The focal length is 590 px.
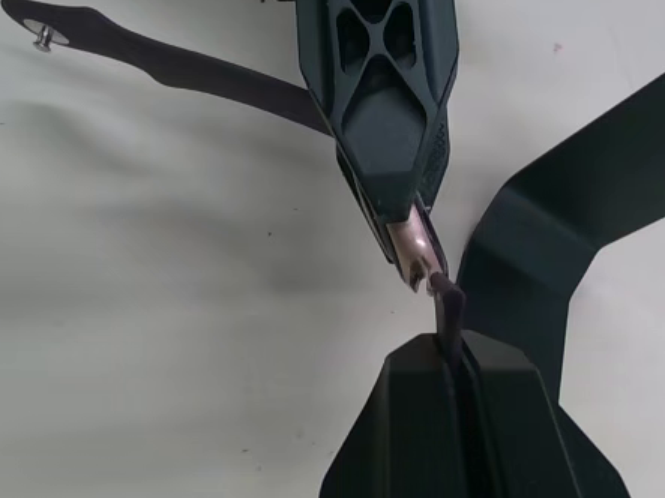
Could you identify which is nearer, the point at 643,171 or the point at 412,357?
the point at 412,357

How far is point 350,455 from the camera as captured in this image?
0.228ft

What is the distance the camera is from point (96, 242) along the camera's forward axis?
188 mm

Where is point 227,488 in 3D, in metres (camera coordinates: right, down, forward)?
(-0.031, 0.071, 0.173)

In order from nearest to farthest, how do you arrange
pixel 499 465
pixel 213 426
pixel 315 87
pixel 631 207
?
pixel 499 465
pixel 315 87
pixel 213 426
pixel 631 207

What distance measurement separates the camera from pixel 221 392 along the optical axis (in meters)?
0.18

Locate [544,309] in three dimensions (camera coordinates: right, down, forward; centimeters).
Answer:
(9.3, 2.7, 25.4)

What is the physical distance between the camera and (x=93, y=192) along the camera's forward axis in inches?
7.64

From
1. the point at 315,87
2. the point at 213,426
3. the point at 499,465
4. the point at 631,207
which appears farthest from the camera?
the point at 631,207

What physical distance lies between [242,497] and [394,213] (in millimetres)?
114

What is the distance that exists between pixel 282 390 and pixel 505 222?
0.12m

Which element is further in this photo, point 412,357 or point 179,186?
point 179,186

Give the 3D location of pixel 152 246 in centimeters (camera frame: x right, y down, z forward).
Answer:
(-5.7, 0.0, 19.4)

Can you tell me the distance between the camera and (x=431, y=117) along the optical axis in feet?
0.34

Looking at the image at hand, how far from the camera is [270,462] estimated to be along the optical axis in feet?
0.59

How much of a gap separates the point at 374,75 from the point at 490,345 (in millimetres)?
53

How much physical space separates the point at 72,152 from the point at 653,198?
21.1 centimetres

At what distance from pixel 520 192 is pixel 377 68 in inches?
6.41

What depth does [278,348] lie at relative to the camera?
0.20 m

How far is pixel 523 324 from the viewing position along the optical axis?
24.5 centimetres

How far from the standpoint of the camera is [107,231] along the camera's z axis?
19.0cm

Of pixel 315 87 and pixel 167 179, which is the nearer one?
pixel 315 87
